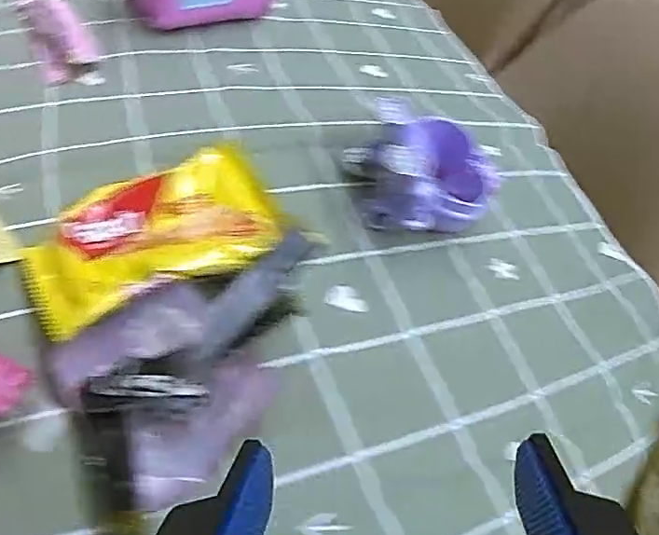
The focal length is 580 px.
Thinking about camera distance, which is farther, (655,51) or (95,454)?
(655,51)

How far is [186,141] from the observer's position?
0.303 metres

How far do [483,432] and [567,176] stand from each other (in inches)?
9.04

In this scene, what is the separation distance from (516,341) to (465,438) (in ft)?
0.218

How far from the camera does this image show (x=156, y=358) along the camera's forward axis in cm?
20.3

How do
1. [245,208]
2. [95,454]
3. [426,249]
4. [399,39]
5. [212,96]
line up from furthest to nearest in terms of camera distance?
[399,39], [212,96], [426,249], [245,208], [95,454]

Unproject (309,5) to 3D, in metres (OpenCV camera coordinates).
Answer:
(-0.021, -0.220, 0.446)

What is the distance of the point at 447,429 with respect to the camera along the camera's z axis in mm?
234

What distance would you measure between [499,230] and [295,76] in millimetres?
168

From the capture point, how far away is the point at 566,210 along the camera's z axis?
36.1cm

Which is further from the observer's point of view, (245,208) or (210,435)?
(245,208)

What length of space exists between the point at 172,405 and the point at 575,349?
20.7 centimetres

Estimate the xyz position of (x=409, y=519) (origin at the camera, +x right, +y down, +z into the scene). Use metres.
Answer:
(0.030, 0.097, 0.204)

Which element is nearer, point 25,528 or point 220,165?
point 25,528

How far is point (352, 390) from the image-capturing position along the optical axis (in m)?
0.235

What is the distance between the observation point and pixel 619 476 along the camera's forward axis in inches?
9.44

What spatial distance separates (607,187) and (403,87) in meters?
0.457

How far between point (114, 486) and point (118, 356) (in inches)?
2.47

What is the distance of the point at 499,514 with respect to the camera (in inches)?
8.39

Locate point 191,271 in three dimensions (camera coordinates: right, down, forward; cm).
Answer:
(-5.6, 0.1, 23.0)

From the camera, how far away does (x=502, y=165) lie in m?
0.369

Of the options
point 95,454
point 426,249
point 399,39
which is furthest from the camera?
point 399,39

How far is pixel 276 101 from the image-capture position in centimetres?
34.7
